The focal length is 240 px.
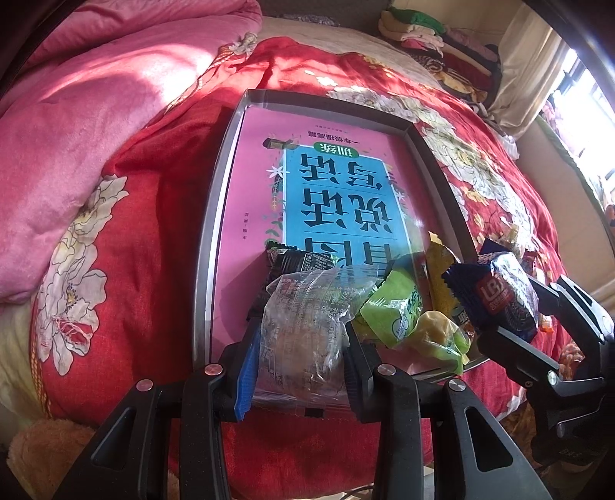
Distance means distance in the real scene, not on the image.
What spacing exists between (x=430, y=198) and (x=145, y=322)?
0.962ft

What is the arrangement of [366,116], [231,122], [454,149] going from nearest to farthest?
1. [231,122]
2. [366,116]
3. [454,149]

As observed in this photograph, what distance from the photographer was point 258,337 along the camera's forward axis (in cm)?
9.7

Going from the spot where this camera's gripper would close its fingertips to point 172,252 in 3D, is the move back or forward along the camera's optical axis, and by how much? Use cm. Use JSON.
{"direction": "forward", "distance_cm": 2.8}

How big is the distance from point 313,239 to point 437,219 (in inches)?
5.69

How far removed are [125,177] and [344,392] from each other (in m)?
0.26

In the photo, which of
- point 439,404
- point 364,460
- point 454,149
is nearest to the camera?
point 439,404

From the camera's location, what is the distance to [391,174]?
0.24 metres

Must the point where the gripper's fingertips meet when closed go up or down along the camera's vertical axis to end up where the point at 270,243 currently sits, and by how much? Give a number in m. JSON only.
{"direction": "up", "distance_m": 0.049}

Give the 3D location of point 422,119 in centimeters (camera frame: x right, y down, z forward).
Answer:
(21.8, -26.4, 33.5)

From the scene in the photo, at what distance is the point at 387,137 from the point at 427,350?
0.26 meters

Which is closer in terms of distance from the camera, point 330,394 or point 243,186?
point 330,394

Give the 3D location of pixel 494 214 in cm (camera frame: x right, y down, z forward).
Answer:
(27.1, -7.0, 24.9)

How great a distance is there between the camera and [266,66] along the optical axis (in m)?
0.31

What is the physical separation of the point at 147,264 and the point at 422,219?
0.826ft

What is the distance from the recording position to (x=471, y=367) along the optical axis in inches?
5.25

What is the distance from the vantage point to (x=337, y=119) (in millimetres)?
257

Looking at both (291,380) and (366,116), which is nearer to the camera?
(291,380)

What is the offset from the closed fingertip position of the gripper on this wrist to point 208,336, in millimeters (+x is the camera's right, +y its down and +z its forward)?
(-58, 10, 2)

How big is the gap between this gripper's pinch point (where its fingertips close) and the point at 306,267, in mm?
33

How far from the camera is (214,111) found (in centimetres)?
21.0

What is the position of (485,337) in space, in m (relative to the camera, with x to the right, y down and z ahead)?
(0.090, 0.036, 0.087)

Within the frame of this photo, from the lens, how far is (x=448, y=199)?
8.37 inches

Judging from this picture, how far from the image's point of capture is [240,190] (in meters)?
0.19

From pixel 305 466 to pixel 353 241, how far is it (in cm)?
17.4

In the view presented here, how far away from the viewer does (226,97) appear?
0.23 meters

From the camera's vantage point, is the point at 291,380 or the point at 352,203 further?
the point at 352,203
